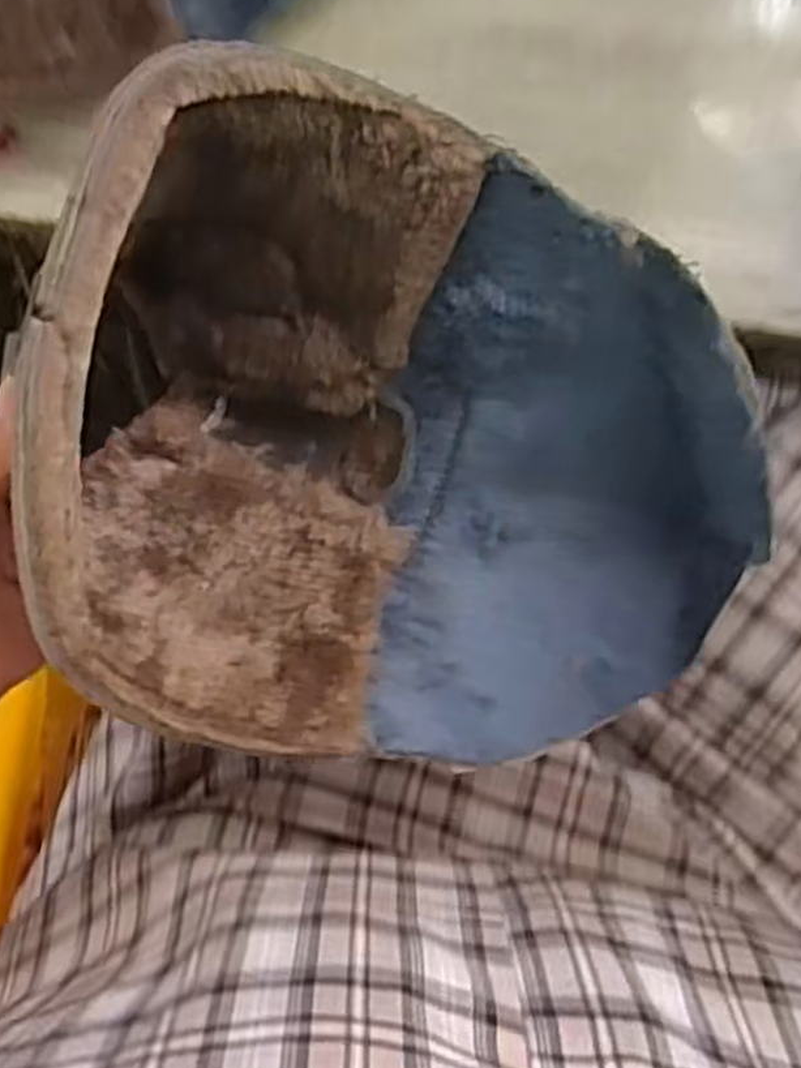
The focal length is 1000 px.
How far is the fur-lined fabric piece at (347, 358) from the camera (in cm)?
27.7
